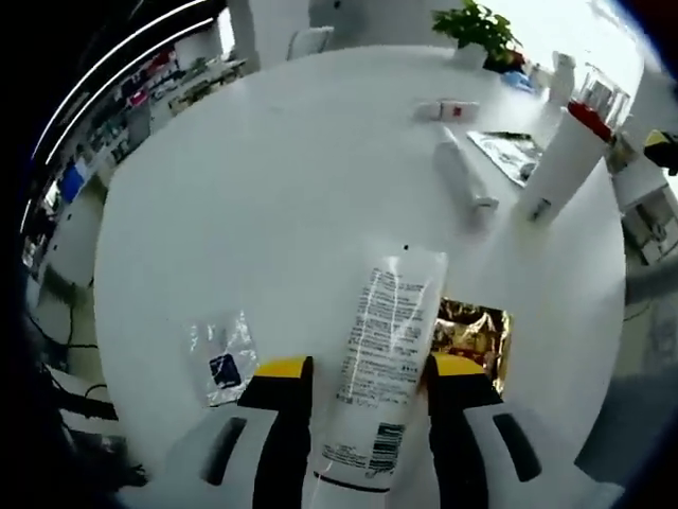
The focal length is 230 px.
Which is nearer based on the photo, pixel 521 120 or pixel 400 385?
pixel 400 385

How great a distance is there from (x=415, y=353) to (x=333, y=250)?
9.2cm

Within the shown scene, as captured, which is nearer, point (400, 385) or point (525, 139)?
point (400, 385)

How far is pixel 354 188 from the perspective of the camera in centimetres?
19.3

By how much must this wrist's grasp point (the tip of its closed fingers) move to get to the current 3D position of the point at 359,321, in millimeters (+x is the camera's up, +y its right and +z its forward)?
(17, 2, -3)

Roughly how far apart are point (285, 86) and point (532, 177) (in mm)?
522

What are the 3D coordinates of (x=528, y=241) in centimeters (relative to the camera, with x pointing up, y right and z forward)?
(1.8, 15.1, 16.3)

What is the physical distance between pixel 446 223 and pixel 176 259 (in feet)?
0.828

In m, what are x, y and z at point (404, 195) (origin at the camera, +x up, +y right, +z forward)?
(0.057, 0.037, 0.187)

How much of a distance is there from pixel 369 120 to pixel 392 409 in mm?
311

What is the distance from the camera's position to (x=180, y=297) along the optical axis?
0.146 m

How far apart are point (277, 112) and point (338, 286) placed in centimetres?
32.5

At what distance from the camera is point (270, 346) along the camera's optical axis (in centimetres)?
13.0

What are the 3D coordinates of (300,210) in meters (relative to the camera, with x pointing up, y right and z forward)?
(0.043, -0.052, 0.183)

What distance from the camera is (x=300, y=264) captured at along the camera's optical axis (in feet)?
0.518

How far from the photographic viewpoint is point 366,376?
0.330 ft

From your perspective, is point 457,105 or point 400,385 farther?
point 457,105

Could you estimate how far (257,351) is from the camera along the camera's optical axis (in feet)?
0.421

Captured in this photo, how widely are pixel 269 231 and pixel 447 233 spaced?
0.144 meters

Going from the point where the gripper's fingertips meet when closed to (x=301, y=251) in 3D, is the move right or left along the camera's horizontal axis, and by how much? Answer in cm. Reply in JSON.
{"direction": "left", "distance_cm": 4.2}

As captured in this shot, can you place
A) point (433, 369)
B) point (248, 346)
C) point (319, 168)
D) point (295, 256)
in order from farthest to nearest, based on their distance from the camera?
point (319, 168), point (295, 256), point (248, 346), point (433, 369)

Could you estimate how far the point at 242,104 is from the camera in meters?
0.350

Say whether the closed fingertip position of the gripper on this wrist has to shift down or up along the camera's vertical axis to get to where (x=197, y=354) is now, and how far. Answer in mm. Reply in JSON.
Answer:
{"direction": "down", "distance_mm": 19}

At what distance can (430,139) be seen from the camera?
23.5cm

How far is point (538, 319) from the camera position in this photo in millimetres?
129

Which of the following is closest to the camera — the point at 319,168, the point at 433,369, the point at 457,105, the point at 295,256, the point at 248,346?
the point at 433,369

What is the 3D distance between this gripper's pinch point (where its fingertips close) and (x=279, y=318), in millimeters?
55
